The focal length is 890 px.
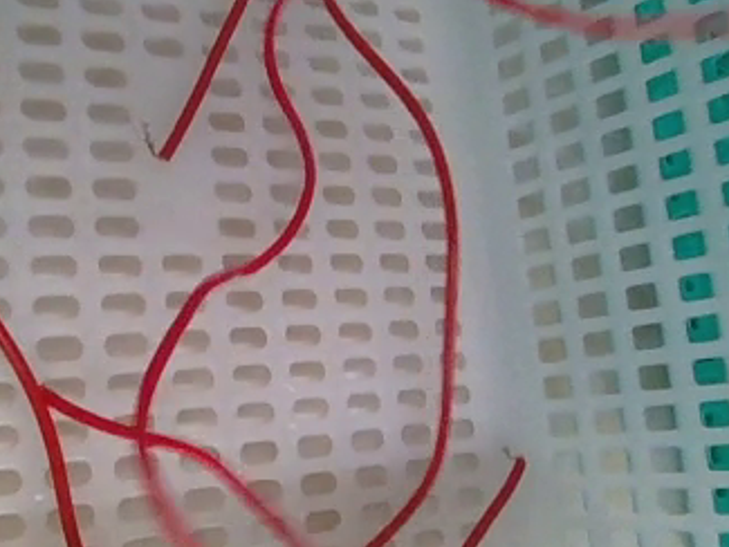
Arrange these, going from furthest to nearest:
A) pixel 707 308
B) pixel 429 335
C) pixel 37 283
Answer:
pixel 429 335 > pixel 707 308 > pixel 37 283

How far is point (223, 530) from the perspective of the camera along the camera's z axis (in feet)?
0.68

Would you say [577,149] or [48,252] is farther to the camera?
[577,149]

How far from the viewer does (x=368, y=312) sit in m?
0.24

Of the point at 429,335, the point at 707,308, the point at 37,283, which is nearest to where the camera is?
the point at 37,283

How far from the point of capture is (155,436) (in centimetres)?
20.2

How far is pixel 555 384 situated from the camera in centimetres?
25.2

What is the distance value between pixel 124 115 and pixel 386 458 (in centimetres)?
11.1

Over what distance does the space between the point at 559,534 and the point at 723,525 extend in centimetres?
4.5

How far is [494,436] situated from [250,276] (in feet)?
0.28

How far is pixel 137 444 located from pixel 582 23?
16.4cm

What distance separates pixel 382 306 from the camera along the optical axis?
0.24 metres

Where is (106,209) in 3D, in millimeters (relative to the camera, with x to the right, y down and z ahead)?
(-62, -15, 206)

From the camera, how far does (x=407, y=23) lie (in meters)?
0.27

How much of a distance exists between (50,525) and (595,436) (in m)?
0.14

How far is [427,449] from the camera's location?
0.792 ft

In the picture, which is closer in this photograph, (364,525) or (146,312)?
(146,312)

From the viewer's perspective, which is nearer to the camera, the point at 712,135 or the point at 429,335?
the point at 712,135

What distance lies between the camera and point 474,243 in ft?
0.86

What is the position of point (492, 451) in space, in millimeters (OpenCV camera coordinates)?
(35, 50, 252)

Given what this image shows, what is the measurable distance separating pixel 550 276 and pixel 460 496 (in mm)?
66

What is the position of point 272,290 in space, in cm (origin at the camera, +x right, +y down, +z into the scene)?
(-2.4, 0.4, 22.6)

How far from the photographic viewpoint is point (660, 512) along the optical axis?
0.23 meters
